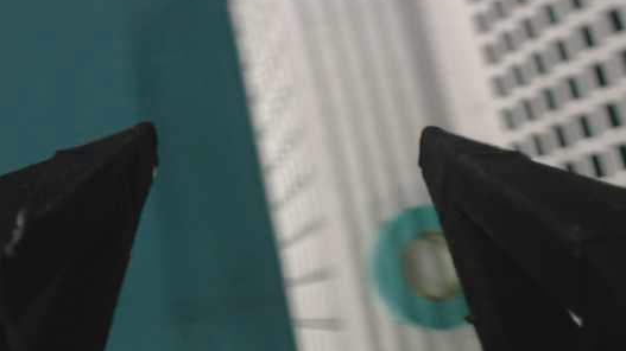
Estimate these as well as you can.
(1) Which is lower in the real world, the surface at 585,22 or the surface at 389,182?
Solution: surface at 389,182
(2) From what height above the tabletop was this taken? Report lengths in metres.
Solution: 0.334
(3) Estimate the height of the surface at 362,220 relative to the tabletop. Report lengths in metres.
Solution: 0.000
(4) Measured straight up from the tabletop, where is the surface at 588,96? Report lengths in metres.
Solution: 0.079
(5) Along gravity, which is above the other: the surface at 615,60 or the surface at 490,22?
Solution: surface at 615,60
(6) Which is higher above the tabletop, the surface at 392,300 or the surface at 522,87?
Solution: surface at 522,87
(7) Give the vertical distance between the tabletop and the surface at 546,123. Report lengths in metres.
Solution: 0.051
